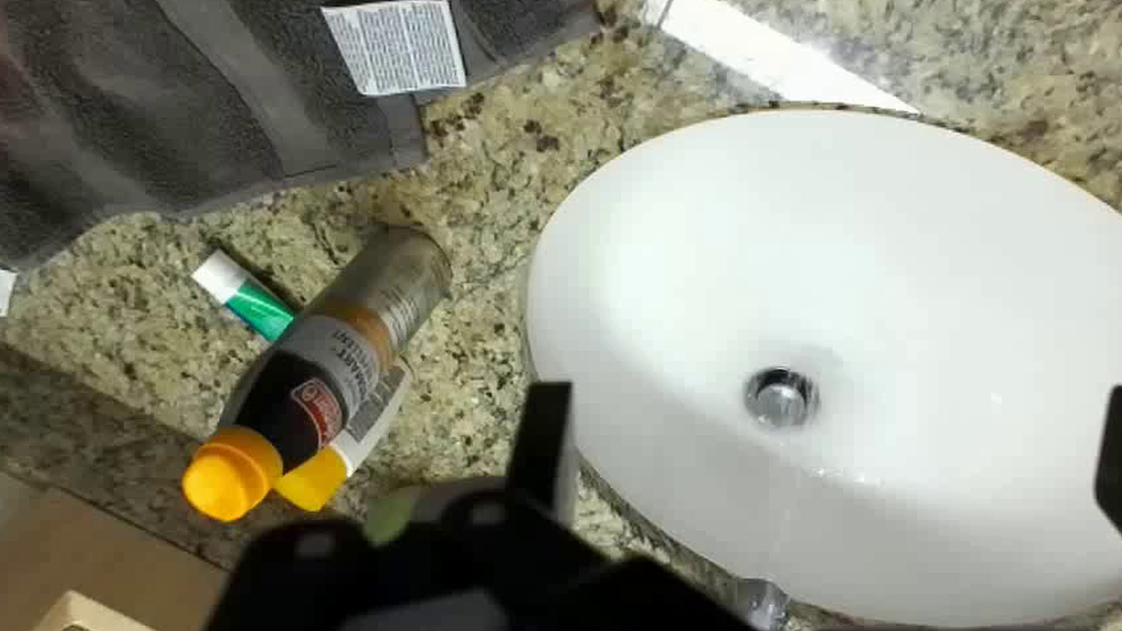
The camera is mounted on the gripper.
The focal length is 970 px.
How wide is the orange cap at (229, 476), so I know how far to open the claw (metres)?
About 0.034 metres.

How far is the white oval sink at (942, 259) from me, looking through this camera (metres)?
I'd estimate 0.504 metres.

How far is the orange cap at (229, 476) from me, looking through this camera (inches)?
Maybe 15.9 inches.

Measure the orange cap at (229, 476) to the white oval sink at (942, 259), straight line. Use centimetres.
It's about 35.4 centimetres.

